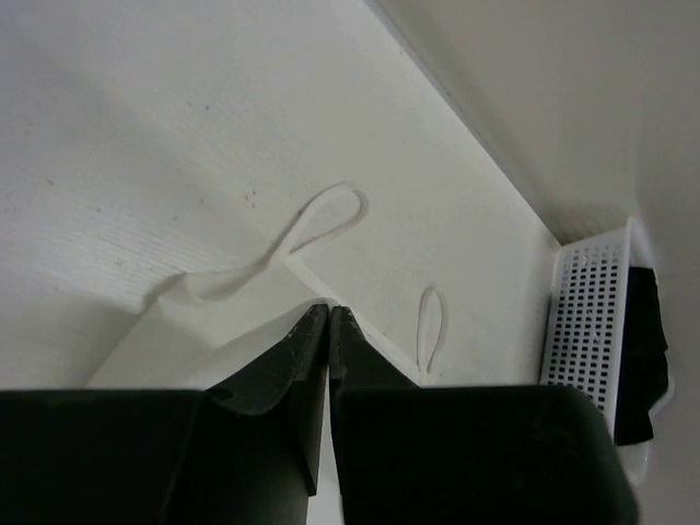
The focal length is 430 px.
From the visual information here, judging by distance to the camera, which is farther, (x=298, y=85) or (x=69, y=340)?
(x=298, y=85)

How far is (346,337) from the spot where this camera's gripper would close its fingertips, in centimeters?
4.1

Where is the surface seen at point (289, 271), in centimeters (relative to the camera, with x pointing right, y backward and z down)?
(-3.7, -30.1, 0.2)

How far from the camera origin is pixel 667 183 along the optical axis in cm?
50.8

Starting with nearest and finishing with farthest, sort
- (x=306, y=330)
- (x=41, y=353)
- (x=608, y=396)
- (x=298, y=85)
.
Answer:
(x=306, y=330) → (x=41, y=353) → (x=298, y=85) → (x=608, y=396)

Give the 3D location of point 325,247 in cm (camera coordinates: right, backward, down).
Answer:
(-1.2, -32.5, -1.6)

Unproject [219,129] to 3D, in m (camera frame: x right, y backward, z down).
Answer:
(-0.076, -0.264, -0.086)

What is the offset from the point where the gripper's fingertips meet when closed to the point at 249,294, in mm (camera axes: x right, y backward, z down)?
(-55, -129, 0)

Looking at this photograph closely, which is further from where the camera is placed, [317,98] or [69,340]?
[317,98]

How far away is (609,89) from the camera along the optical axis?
40.6cm

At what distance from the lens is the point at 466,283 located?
18.45 inches

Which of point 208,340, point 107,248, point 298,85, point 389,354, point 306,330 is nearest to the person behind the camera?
point 306,330

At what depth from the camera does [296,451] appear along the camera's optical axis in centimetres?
6.1

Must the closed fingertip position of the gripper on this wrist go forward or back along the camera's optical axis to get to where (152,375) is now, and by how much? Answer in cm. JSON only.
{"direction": "forward", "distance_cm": 8.5}

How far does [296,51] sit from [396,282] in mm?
203

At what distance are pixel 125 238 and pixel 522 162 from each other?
490 millimetres

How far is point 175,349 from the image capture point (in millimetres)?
244

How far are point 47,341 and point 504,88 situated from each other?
0.455 metres

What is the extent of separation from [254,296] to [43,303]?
11.7 cm

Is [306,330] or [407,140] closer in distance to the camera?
[306,330]

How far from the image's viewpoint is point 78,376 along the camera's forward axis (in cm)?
20.9

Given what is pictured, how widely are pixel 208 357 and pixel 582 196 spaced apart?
21.67 inches

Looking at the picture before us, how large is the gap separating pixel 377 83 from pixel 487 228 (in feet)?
0.735

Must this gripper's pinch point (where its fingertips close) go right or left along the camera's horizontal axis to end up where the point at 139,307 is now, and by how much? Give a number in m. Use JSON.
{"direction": "left", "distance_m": 0.105}

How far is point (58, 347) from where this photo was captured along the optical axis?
204mm

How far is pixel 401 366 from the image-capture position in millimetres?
388

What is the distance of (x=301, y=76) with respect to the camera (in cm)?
31.0
